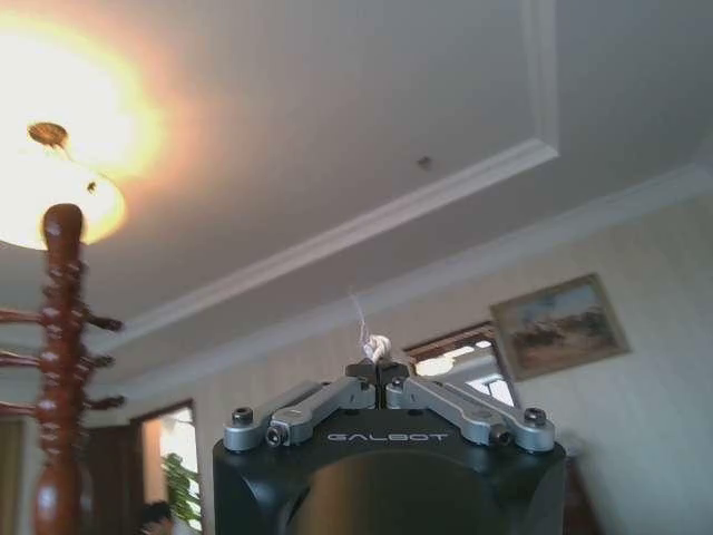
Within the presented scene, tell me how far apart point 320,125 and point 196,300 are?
6.501ft

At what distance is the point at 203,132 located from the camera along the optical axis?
1.983 meters

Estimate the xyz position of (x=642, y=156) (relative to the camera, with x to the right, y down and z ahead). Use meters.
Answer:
(1.911, -0.752, 2.852)

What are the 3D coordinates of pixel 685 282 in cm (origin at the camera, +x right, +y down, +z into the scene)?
(230.3, 8.4, 298.7)

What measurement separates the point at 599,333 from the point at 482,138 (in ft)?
5.598

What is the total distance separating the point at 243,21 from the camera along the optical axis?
5.079 ft

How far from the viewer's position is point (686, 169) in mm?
3144

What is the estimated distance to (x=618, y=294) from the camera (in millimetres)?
3138

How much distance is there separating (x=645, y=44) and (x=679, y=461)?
248.0 centimetres

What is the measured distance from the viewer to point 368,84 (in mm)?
1942

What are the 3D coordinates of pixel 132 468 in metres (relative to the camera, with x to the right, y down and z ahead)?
(-2.309, 2.079, 4.522)

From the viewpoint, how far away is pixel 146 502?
14.639 ft

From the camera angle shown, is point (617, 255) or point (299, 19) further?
point (617, 255)

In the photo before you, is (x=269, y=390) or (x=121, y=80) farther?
(x=269, y=390)

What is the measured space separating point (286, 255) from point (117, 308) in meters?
1.462

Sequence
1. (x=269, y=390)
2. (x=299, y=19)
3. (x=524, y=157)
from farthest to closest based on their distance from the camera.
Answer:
(x=269, y=390), (x=524, y=157), (x=299, y=19)

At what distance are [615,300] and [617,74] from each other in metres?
1.687

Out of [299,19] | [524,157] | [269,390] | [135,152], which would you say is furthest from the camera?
[269,390]

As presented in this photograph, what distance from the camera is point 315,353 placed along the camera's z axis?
13.271ft

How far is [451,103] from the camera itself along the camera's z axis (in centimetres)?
217.5

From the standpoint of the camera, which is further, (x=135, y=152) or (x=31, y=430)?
(x=31, y=430)

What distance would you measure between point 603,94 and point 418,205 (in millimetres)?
1179

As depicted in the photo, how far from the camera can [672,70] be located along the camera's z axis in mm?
2156
